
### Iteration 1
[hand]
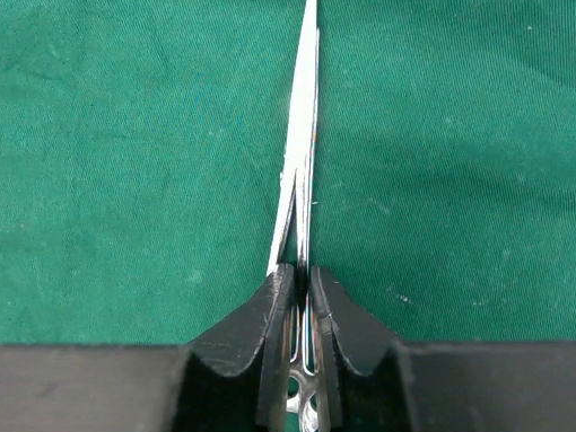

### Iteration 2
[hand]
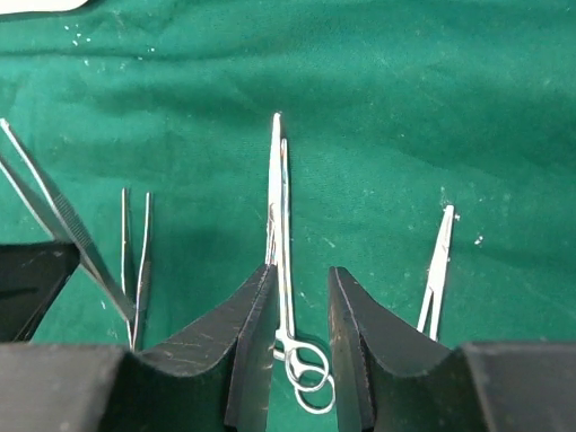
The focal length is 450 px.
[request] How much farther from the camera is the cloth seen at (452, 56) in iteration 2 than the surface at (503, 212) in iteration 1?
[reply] 0.050 m
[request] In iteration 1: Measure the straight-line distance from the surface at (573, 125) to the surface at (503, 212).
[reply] 0.035 m
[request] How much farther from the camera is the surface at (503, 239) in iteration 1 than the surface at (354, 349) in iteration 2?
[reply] 0.067 m
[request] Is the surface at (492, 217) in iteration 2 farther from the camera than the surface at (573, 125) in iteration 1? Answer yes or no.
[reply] Yes
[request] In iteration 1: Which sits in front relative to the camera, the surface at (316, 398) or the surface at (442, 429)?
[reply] The surface at (442, 429)
